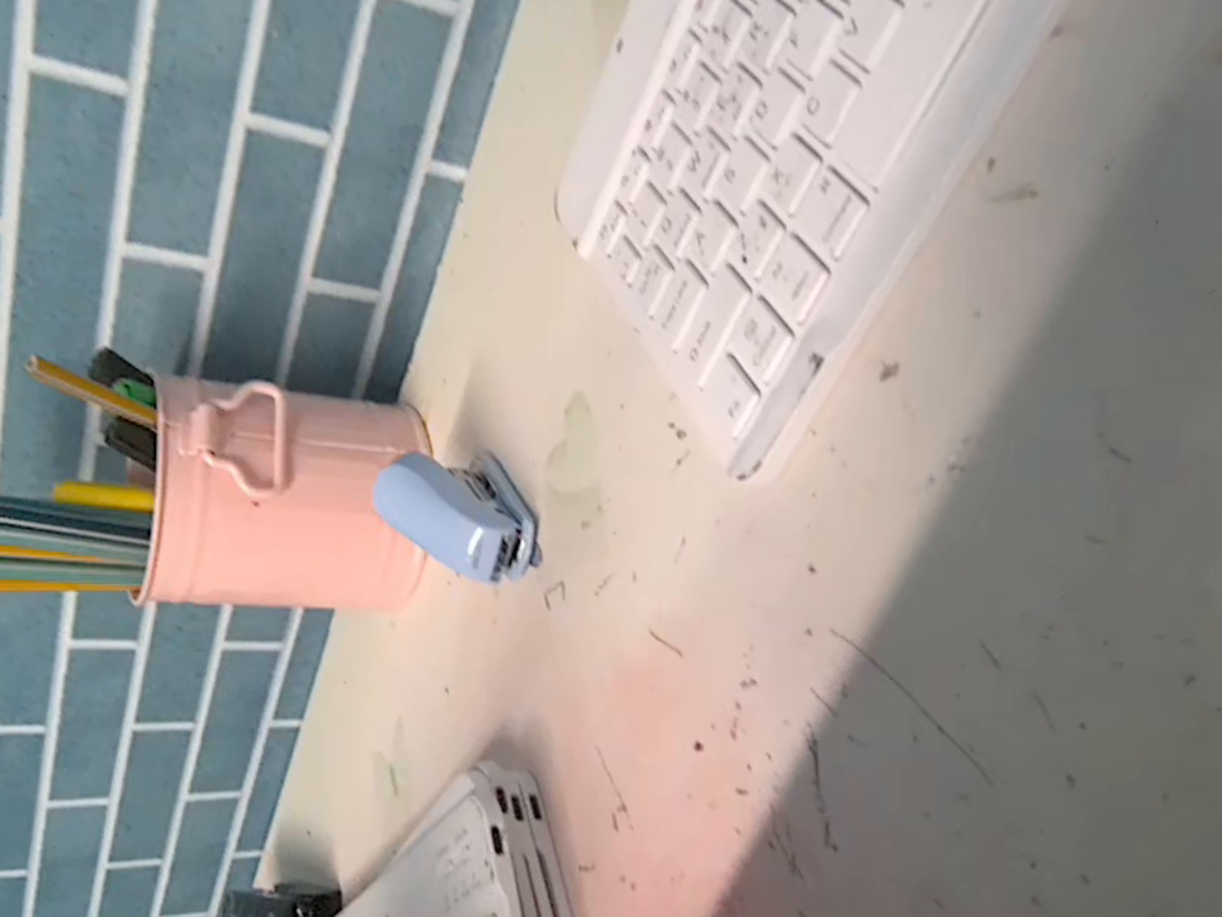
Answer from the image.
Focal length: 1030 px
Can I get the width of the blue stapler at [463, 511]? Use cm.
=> Around 6.2 cm.
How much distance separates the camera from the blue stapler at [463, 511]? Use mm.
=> Around 362 mm.
